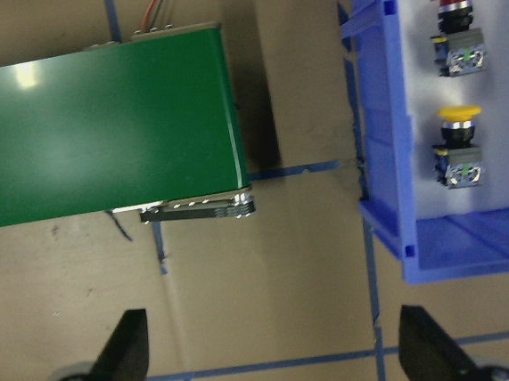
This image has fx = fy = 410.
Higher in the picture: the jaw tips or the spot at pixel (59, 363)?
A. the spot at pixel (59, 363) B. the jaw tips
B.

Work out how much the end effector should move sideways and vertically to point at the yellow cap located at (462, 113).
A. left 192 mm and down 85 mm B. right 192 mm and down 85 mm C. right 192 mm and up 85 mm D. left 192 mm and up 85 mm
C.

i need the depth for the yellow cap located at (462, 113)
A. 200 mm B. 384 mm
B.

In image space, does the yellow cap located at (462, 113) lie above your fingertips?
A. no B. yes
B.

